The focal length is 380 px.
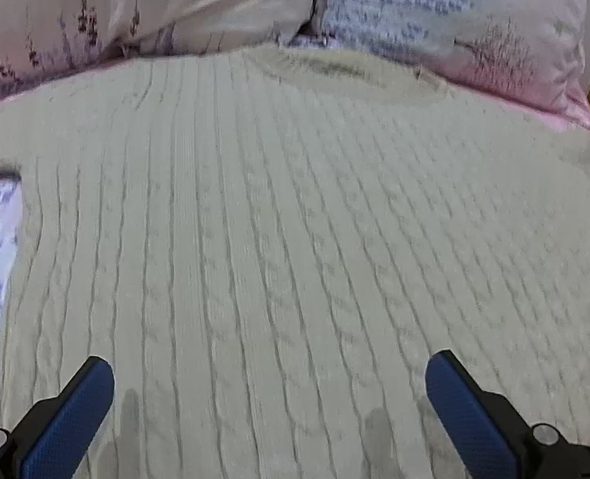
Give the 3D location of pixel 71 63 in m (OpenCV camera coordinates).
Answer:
(-0.225, -0.183, 0.306)

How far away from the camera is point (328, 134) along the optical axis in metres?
0.263

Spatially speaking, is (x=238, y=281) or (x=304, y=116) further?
(x=304, y=116)

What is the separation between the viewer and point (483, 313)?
0.548 ft

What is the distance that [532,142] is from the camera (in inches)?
12.97

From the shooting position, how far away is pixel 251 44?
339mm

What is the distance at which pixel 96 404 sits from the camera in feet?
0.290

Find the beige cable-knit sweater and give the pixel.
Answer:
(302, 250)

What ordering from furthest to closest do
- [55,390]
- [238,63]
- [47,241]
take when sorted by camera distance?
[238,63] → [47,241] → [55,390]

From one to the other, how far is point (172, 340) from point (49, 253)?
0.266 feet

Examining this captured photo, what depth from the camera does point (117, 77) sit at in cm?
28.4

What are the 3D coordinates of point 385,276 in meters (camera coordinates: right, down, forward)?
(0.043, 0.017, 0.175)

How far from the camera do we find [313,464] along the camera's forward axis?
4.39 inches

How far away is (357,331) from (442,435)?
0.184 ft

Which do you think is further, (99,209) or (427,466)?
(99,209)

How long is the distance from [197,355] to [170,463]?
1.68 inches

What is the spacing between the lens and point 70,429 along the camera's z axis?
7.2cm

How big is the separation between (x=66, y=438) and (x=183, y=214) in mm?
129
